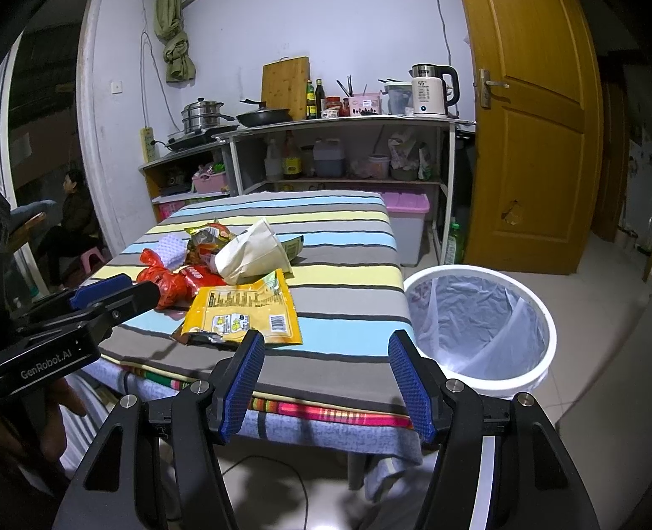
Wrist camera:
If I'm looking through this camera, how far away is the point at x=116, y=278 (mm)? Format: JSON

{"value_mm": 160}

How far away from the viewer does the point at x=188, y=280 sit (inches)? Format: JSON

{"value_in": 12}

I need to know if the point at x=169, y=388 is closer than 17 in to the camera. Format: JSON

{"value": true}

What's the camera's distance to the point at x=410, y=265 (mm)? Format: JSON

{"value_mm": 1249}

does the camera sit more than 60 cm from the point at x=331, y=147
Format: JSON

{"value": true}

